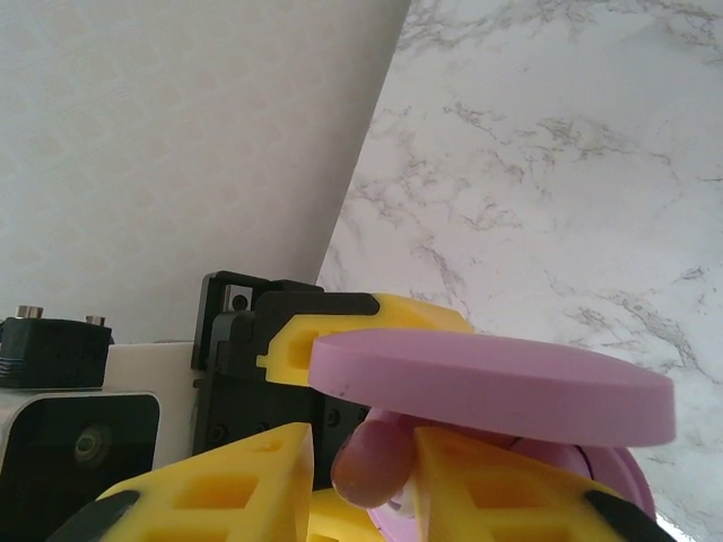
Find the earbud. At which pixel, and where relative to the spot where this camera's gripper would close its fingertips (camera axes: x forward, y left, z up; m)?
(379, 463), offset (-0.010, -0.003, 0.000)

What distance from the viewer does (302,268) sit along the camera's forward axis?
75.8cm

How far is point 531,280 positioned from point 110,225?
0.507 meters

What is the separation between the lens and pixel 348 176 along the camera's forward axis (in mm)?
739

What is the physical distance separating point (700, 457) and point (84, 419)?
37.8 centimetres

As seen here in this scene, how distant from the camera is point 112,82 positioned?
1.687 ft

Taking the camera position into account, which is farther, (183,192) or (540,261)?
(183,192)

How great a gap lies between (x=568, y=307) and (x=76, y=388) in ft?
1.261

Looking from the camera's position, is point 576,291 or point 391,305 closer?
point 391,305

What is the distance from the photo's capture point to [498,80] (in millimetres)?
493

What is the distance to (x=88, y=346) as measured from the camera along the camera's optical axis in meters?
0.113

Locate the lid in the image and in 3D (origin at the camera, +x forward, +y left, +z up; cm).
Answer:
(486, 385), at (6.0, -1.7, -1.5)

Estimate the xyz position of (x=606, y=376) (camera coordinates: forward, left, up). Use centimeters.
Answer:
(6.1, -3.4, -1.4)

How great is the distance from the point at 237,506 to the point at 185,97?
1.961ft

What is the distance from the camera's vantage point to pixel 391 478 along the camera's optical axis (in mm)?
83

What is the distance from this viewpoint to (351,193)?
0.677m

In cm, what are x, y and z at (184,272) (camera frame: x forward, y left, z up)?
(64.4, 25.6, 0.3)

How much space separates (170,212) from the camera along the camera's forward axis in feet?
1.980

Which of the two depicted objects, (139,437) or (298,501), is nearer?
(298,501)
